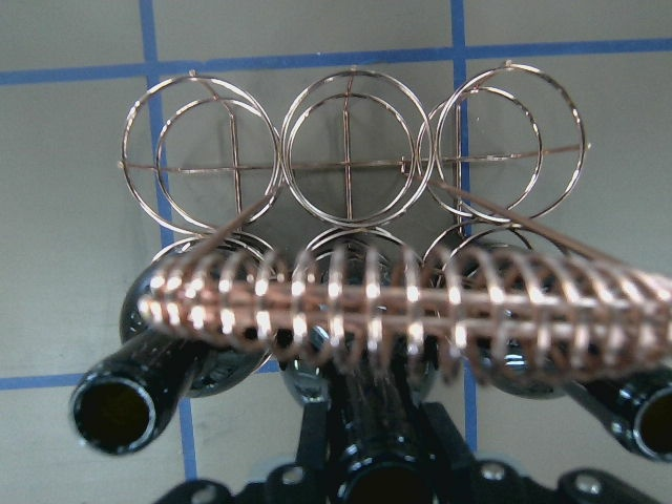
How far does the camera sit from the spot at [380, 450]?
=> Around 0.117 m
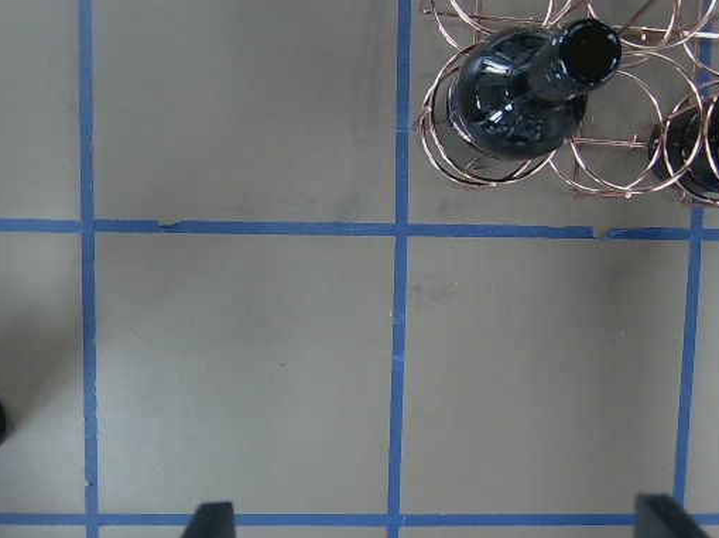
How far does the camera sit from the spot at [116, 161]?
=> Around 0.512 m
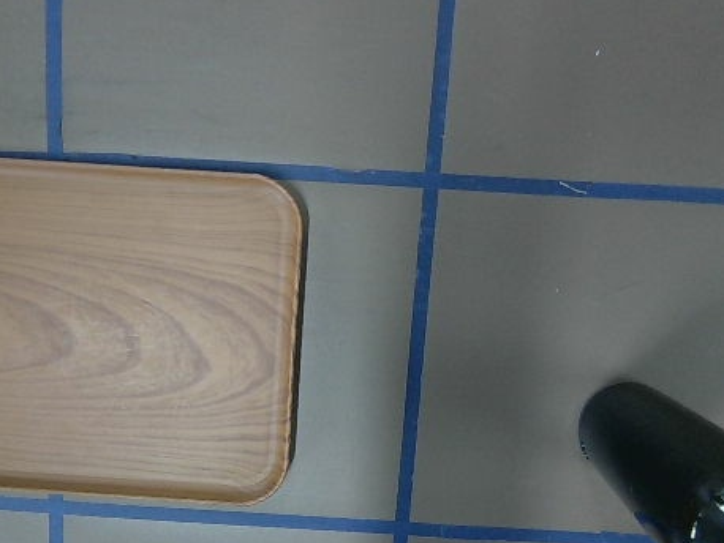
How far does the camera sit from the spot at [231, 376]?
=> Around 0.489 m
